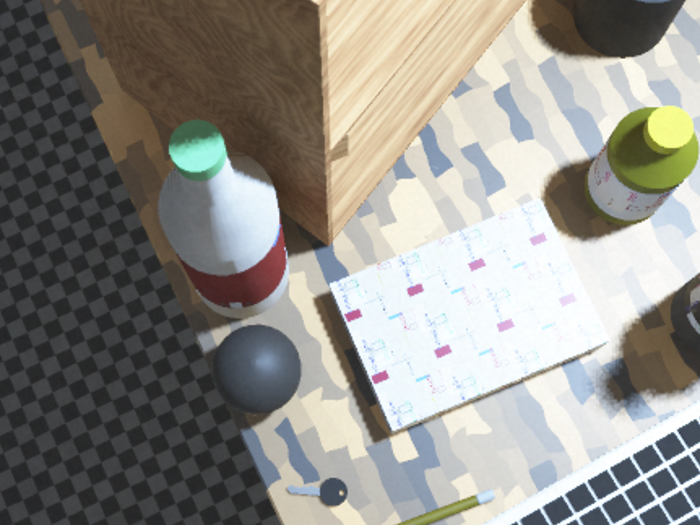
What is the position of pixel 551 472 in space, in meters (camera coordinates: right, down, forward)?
(0.149, 0.155, 0.910)

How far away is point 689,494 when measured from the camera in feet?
2.922

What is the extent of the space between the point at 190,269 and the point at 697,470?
1.300 feet

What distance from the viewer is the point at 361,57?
2.471ft

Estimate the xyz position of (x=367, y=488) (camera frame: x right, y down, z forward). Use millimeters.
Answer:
(13, 169, 906)

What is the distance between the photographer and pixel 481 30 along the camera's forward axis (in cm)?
98.7

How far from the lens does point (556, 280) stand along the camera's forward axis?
3.004 ft

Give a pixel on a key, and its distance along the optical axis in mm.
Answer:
(325,491), 902 mm

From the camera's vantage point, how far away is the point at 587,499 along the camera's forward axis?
0.889m

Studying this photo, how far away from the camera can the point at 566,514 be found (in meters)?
0.886

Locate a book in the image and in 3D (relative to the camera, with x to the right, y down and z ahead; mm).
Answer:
(466, 316), at (87, 40, 909)

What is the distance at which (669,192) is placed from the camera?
881 mm

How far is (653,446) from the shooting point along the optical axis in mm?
901
